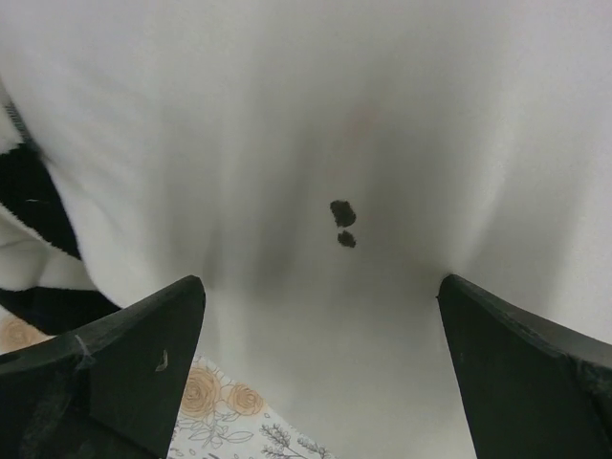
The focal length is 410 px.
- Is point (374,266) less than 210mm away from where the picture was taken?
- Yes.
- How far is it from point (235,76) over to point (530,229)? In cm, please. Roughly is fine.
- 11cm.
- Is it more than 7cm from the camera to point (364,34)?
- Yes.
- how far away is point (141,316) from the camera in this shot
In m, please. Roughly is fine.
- 0.10m.
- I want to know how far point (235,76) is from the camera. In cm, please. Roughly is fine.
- 14cm.
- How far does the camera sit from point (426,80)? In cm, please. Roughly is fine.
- 12cm.
